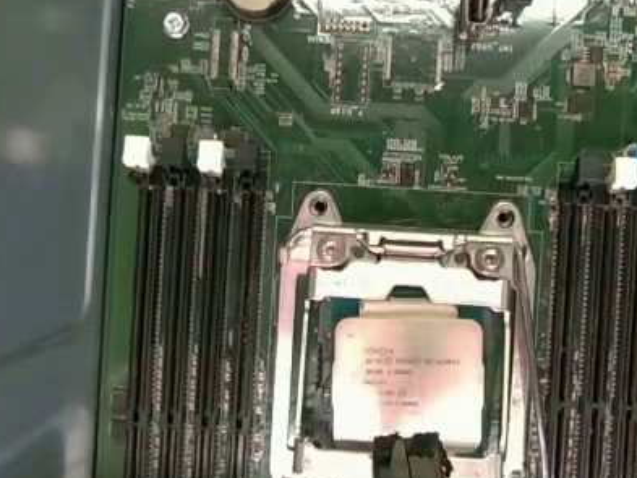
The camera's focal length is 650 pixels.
How far from the camera would you say the small square silver-topped cpu at <410, 386> is? 187mm
From where this photo was taken, how far away is the point at <51, 473>? 187mm
What's the z-distance of the point at <0, 93> from the camera? 141mm
I want to know how far the point at <399, 323> is from the camera. 186mm
Is the point at <449, 201> at less than 400mm from the camera? (yes/no) yes
